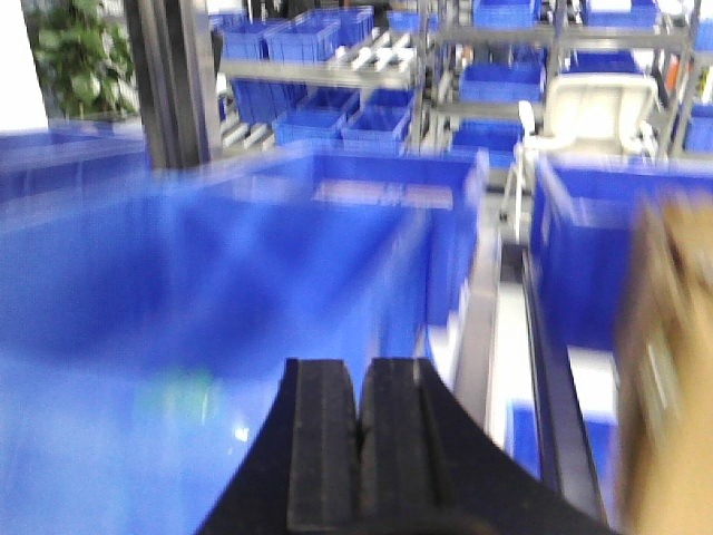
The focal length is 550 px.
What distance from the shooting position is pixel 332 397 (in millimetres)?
101

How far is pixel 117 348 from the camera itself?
58.4cm

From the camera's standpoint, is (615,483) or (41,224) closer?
(615,483)

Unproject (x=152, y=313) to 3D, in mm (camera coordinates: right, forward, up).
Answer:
(-229, 621, -72)

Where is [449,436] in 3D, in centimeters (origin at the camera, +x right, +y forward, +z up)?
(1.5, 9.0, -3.0)

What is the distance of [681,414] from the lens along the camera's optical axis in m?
0.26

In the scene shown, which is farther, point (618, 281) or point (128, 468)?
point (618, 281)

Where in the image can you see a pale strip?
(507, 333)

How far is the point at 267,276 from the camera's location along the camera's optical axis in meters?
0.64

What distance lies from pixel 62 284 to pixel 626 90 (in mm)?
2079

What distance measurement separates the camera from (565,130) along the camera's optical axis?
2.16 meters

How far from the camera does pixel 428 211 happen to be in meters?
0.57

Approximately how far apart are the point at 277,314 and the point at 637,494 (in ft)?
1.43

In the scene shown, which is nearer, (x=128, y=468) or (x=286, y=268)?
(x=128, y=468)

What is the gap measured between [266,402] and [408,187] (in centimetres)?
77.9

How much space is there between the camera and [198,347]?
63.0cm

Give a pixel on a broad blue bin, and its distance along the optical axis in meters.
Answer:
[224, 289], 0.656 meters

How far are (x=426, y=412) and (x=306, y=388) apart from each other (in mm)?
23

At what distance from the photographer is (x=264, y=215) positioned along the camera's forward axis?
620 mm
